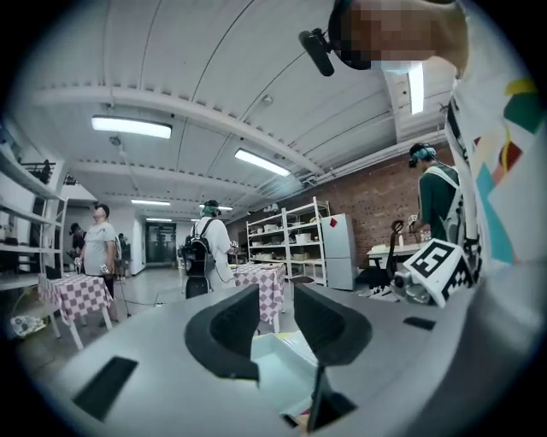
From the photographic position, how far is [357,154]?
248.1 centimetres

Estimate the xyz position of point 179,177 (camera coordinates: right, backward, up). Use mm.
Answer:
(-2360, -2714, 1069)

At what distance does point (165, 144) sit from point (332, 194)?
145.08 inches

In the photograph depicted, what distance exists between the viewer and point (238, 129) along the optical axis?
163.2 centimetres

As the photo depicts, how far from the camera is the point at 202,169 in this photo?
2.768 meters

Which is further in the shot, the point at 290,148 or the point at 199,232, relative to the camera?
the point at 290,148

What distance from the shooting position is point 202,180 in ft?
10.104

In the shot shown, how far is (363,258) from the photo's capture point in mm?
2315

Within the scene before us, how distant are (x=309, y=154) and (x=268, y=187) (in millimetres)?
1589

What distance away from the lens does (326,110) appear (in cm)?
151.3

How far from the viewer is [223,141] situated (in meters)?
2.060

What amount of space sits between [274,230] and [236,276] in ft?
7.122

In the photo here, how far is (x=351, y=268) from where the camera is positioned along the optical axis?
6.788ft

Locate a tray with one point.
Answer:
(278, 366)

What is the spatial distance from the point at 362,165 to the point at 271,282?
2.757m

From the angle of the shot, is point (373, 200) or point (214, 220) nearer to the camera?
point (214, 220)

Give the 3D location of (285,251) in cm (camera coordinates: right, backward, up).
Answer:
(30.0, -368.5, -89.6)

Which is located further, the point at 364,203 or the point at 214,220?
the point at 364,203
